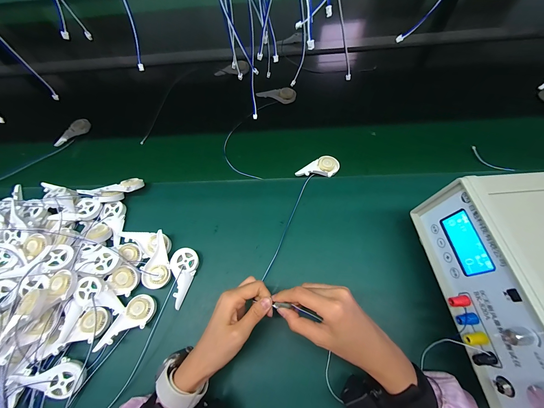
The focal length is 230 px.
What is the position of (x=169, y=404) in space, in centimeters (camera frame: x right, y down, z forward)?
(-11.8, 23.1, 27.0)

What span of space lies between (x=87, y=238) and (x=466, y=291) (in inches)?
22.67

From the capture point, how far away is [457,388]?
0.265m

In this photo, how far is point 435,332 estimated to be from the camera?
0.323 meters

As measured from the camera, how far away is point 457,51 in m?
0.919

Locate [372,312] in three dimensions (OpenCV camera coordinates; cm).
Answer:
(15.7, 17.1, 36.7)

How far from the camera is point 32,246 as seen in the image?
1.291 feet

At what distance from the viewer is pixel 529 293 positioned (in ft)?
0.718

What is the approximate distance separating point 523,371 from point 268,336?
28.5cm

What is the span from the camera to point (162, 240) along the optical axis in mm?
408

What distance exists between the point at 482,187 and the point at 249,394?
0.395 meters

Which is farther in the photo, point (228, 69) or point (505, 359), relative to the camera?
point (228, 69)

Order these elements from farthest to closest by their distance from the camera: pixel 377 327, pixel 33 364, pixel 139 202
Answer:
1. pixel 139 202
2. pixel 33 364
3. pixel 377 327

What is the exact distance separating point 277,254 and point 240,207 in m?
0.118

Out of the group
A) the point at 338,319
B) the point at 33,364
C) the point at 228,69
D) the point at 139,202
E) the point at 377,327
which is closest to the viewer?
the point at 338,319

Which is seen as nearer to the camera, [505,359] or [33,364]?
[505,359]

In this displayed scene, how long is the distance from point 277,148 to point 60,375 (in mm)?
518

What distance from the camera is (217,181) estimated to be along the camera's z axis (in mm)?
475

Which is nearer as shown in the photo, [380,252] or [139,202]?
[380,252]

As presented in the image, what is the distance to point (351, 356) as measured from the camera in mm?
256

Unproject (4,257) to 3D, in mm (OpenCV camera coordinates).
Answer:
(-435, 87, 381)

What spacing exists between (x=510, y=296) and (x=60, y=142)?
2.769 feet

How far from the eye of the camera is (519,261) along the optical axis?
23.0 cm
